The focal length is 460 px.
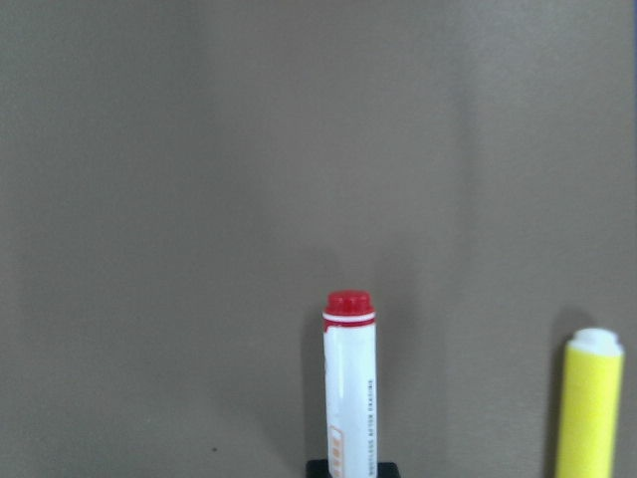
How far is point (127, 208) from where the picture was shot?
169 mm

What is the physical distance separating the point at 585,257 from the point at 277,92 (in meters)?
0.123

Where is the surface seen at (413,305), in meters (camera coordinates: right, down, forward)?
(0.034, 0.023, 0.165)

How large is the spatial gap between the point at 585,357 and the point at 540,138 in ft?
0.255

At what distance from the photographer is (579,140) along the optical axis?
0.160m

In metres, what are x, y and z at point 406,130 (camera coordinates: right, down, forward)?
(0.031, -0.038, 0.161)

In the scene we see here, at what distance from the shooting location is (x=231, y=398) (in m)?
0.172

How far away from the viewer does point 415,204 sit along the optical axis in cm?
16.3

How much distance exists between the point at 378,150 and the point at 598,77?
0.262ft

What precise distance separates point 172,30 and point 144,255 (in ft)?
0.266

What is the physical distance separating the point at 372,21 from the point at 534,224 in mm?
90

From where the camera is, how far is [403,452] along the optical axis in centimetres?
16.9

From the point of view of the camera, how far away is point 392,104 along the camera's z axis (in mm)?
161

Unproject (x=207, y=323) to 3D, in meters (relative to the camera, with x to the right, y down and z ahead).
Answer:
(-0.041, 0.030, 0.170)

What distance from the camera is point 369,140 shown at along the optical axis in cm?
16.2

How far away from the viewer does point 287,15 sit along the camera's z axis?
0.161m

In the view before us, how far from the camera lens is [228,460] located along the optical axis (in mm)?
174

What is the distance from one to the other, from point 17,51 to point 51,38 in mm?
14
